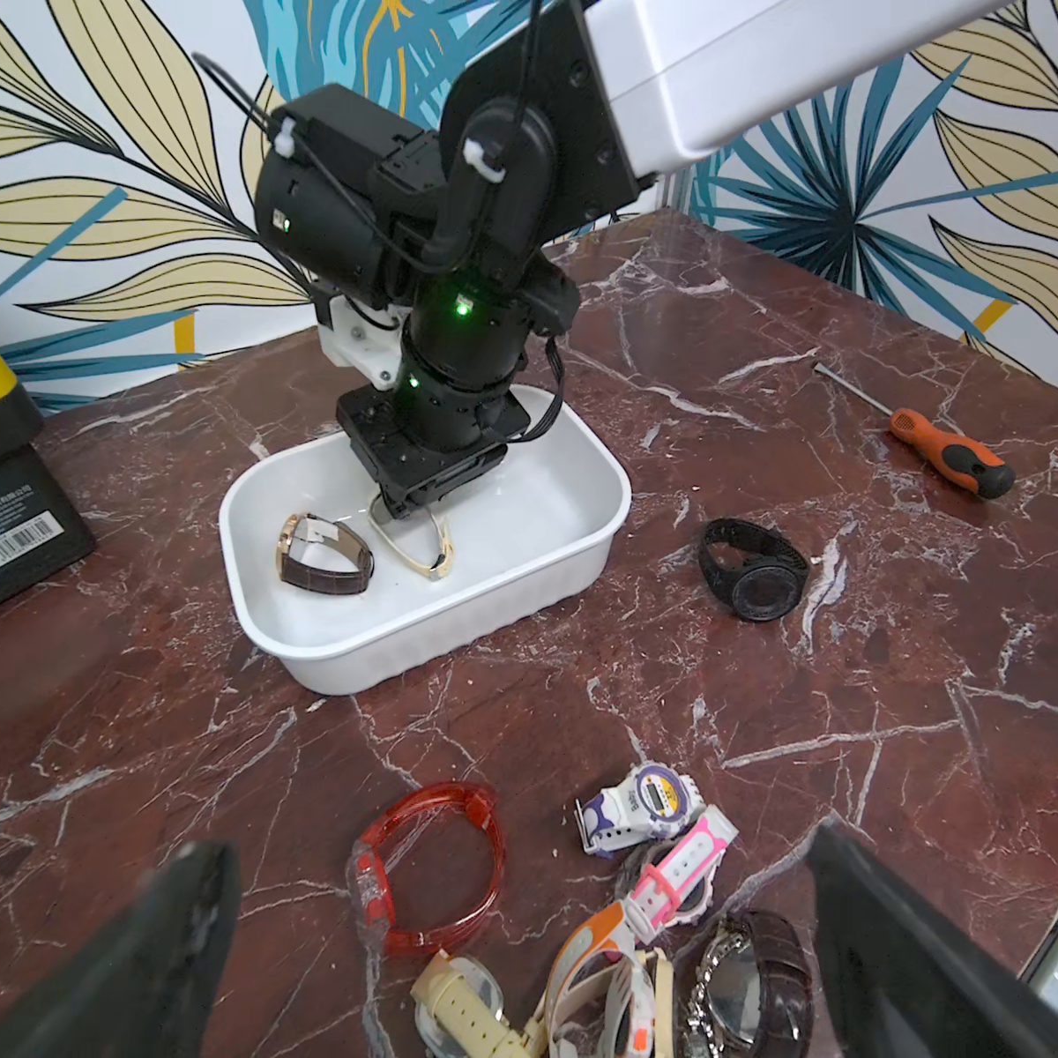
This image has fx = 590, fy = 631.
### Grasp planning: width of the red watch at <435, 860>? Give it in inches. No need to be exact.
Best guess: 3 in.

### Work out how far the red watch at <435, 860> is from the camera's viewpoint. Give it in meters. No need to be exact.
0.30 m or so.

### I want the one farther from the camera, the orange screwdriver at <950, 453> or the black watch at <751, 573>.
It's the orange screwdriver.

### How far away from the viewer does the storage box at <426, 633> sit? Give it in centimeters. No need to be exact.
Maybe 35 cm.

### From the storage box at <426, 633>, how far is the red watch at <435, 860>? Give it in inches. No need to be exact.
Somewhere around 4 in.

